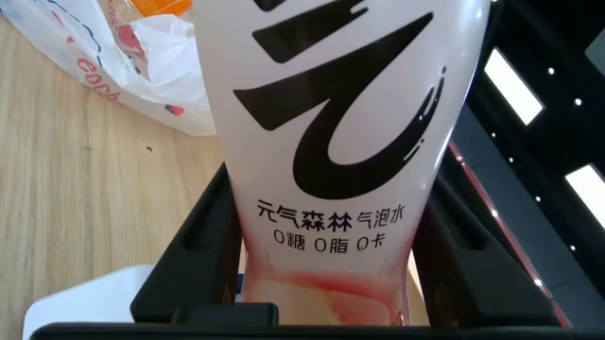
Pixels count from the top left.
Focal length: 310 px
- viewer distance to point 47,313 (inches): 5
- which nearer point 487,272 vs point 33,236: point 487,272
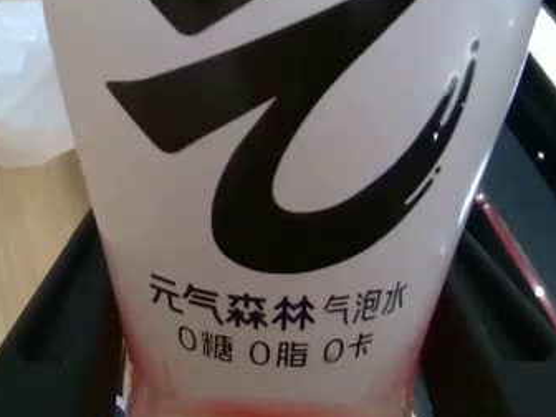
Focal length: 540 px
- viewer distance to point 220,363 (inches): 3
